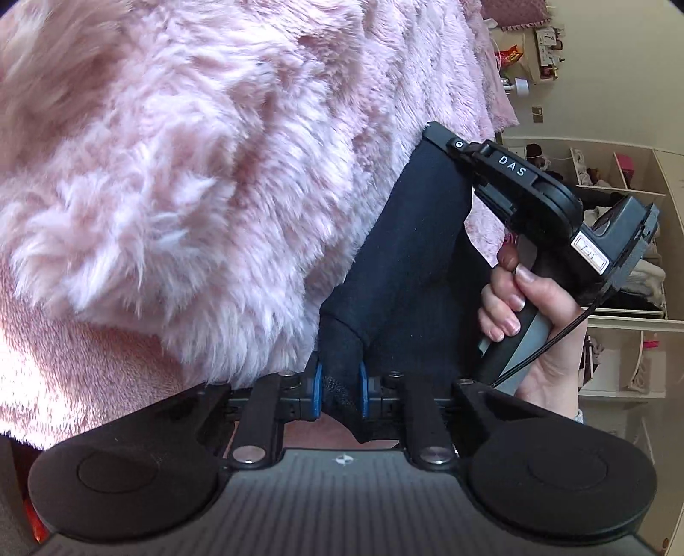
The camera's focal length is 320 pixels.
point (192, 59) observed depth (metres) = 0.076
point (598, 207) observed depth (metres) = 1.780
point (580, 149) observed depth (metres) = 2.160
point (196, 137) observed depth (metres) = 0.080
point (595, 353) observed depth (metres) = 1.658
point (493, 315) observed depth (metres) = 0.223
